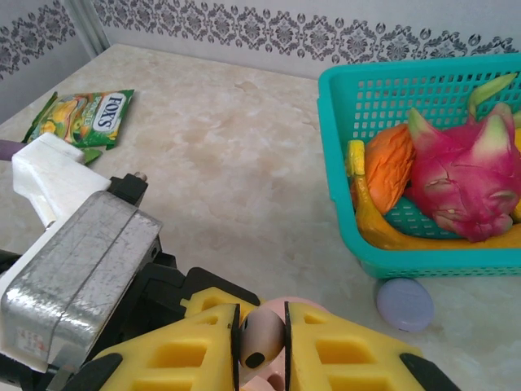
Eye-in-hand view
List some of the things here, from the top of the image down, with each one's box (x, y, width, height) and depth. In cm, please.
teal plastic basket: [318, 54, 203, 225]; 40.1 cm
green candy bag: [23, 90, 111, 60]; 50.0 cm
pink dragon fruit: [405, 103, 116, 139]; 28.5 cm
orange wrinkled fruit: [365, 124, 50, 91]; 34.1 cm
yellow banana: [511, 127, 10, 96]; 33.4 cm
yellow banana: [347, 140, 174, 110]; 31.0 cm
light purple round lid: [377, 279, 57, 53]; 29.0 cm

